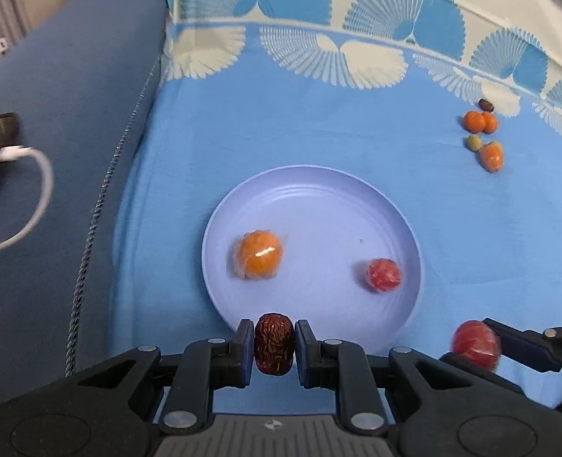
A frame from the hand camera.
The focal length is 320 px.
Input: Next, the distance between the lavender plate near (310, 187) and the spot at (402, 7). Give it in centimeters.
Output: It comes to 46.3 centimeters.
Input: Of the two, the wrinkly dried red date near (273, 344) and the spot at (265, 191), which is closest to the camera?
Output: The wrinkly dried red date near (273, 344) is the nearer one.
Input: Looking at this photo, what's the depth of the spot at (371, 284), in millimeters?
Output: About 273 millimeters.
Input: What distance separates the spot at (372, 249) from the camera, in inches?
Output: Estimated at 11.9 inches.
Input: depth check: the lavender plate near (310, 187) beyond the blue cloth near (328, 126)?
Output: No
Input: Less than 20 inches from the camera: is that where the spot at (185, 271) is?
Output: Yes
